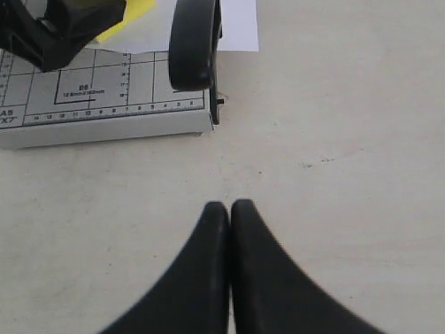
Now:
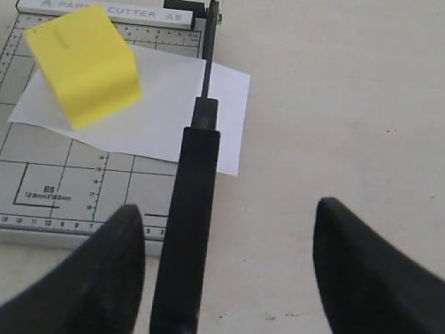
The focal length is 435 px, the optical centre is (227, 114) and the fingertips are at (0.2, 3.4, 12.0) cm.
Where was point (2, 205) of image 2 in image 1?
[44, 106]
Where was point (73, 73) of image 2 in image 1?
out of view
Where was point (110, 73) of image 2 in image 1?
out of view
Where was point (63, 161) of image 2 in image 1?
[91, 64]
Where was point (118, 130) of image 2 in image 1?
[136, 31]
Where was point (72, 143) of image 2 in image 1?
[97, 49]
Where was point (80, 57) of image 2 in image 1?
out of view
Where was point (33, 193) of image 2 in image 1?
[70, 93]
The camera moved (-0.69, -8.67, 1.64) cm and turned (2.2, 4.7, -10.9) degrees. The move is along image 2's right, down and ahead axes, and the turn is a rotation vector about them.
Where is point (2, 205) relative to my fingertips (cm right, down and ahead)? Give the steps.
Same point in image 1: (44, 106)
Lens distortion: small
Without the rotation = (44, 106) rotated by (-2.2, -4.7, 10.9) degrees = (4, 83)
Parallax in y = 83 - 205 = -122 px
Pixels from centre = 83 - 114 = -31 px
Depth = (focal length × move down - pixels from centre × move ahead) / parallax = (435 × (-8.67) - (-31) × 1.64) / (-122) = (-3771.45 - (-50.84)) / (-122) = -3720.61 / (-122) = 30.5 cm
Right of the camera ≈ -15.6 cm
Down from the camera ≈ 6.3 cm
From the fingertips = (right, down, depth) - fingertips = (-15.6, 6.3, 30.5) - (0.2, 3.4, 12.0) = (-15.8, 2.9, 18.5) cm
Between the fingers? no
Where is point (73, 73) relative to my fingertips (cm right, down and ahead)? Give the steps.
Same point in image 1: out of view, so can't triangulate
Depth ≈ 30.7 cm
Right of the camera = (x - centre x) × depth / focal length = (73 - 227) × 30.7 / 435 = -10.9 cm
Down from the camera = (y - centre y) × depth / focal length = (73 - 114) × 30.7 / 435 = -2.9 cm
From the fingertips = (right, down, depth) - fingertips = (-10.9, -2.9, 30.7) - (0.2, 3.4, 12.0) = (-11.1, -6.3, 18.7) cm
Between the fingers? no
